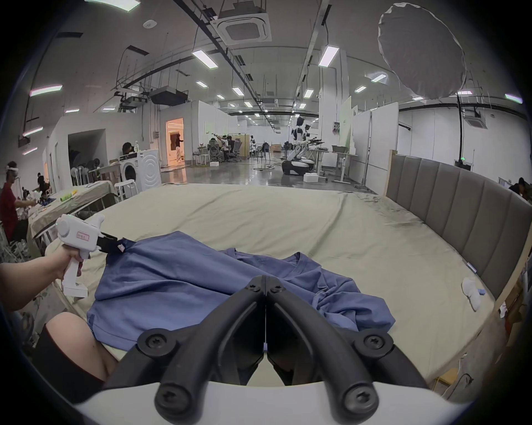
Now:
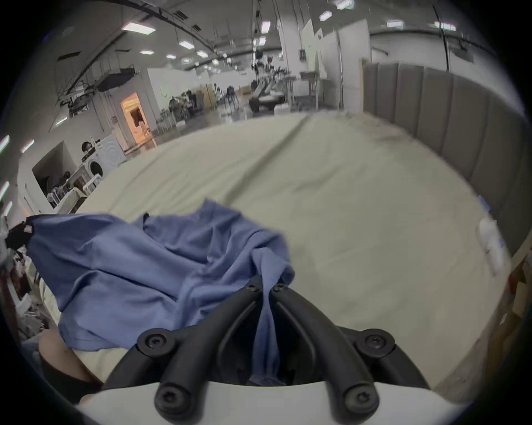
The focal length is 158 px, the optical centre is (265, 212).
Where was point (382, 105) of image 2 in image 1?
[402, 192]
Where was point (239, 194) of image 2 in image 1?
[314, 254]
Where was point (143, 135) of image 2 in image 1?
[176, 160]
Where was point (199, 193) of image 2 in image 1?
[282, 246]
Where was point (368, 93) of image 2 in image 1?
[393, 181]
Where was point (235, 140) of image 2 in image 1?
[294, 208]
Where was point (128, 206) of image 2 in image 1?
[204, 235]
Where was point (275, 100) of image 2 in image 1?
[305, 166]
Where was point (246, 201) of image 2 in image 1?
[320, 259]
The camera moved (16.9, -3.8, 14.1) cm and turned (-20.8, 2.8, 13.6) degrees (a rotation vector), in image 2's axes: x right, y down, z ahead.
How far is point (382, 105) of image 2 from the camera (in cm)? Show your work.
Match in image 1: (402, 192)
Lens distortion: too large to triangulate
Estimated depth ≈ 55.8 cm
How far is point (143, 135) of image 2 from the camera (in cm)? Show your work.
Match in image 1: (176, 160)
Lens distortion: too large to triangulate
Estimated depth ≈ 539.6 cm
